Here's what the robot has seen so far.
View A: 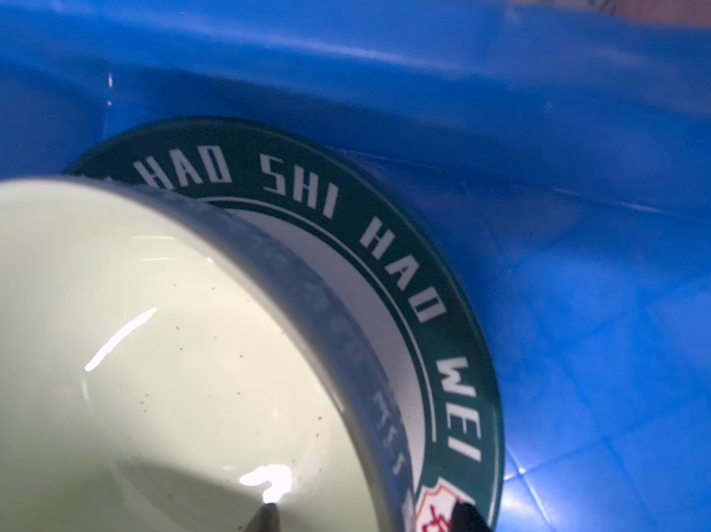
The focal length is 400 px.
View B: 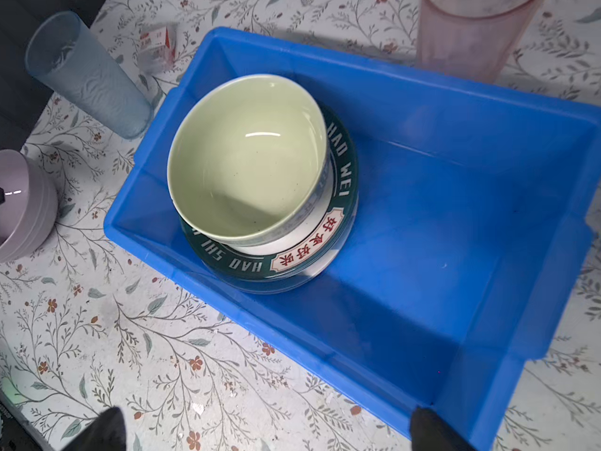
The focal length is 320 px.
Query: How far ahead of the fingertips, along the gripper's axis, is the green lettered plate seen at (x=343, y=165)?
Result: About 10.0 inches, forward only.
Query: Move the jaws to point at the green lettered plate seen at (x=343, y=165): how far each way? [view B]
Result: Translate 3.0 inches to the right and 0.4 inches up.
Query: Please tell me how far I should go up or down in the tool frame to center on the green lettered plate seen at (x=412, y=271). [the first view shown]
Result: Around 1.5 inches up, I think.
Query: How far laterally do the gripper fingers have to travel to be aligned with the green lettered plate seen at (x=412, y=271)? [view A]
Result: Maybe 0.6 inches to the right.
